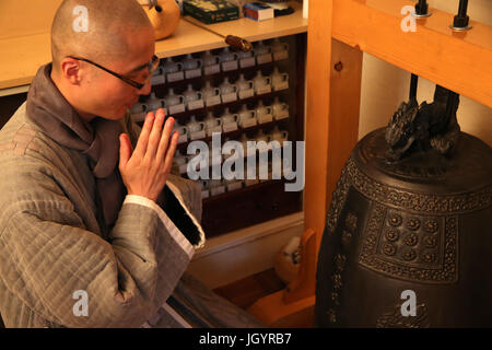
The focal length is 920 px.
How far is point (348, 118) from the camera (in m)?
1.913
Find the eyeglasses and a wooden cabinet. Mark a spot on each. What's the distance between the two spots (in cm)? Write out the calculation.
Eyeglasses: pixel (124, 79), depth ≈ 156.1 cm
Wooden cabinet: pixel (291, 123), depth ≈ 232.9 cm
Difference in the image plane ≈ 32.4 cm
Depth difference = 232.9 - 156.1 = 76.8 cm
Total distance = sqrt(difference in the image plane^2 + depth difference^2) = sqrt(32.4^2 + 76.8^2) = 83.4 cm
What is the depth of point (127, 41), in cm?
153.1
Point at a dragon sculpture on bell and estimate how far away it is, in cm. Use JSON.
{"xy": [424, 126], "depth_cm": 161.8}
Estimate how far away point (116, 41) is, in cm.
152.1
